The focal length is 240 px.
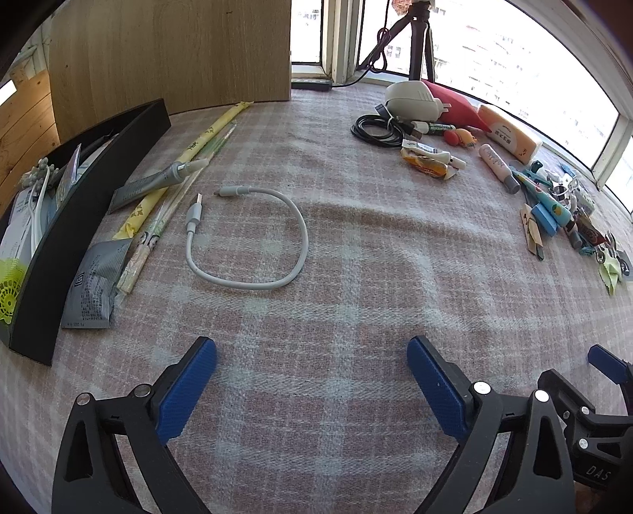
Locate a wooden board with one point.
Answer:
(170,51)

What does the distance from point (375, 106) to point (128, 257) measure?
13.40 inches

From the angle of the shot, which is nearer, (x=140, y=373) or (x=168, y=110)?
(x=140, y=373)

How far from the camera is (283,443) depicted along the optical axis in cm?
9.1

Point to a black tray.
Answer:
(91, 206)

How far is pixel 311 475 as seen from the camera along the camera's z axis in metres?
0.082

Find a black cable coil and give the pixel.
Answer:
(376, 131)

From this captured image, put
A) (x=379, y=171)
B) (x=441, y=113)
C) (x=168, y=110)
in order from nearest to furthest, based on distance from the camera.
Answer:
1. (x=379, y=171)
2. (x=441, y=113)
3. (x=168, y=110)

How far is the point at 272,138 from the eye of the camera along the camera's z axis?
21.7 cm

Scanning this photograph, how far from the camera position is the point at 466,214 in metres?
0.170

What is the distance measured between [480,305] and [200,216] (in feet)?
0.658

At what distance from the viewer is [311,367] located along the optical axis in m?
0.111

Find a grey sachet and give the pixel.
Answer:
[94, 288]

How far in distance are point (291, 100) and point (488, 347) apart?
0.356 m

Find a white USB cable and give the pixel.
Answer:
(304, 239)

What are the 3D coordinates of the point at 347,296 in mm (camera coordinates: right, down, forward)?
(19, 15, 131)

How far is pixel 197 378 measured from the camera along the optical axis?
85mm

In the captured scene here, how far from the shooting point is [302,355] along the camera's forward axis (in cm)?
11.4

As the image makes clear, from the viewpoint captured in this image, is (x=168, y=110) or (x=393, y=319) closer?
(x=393, y=319)

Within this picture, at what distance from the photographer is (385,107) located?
0.248 meters

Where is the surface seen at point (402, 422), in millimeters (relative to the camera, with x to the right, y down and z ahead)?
(44, 75, 96)

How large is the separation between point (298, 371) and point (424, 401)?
0.066 metres

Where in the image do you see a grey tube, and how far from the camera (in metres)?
(158, 182), 0.165 metres
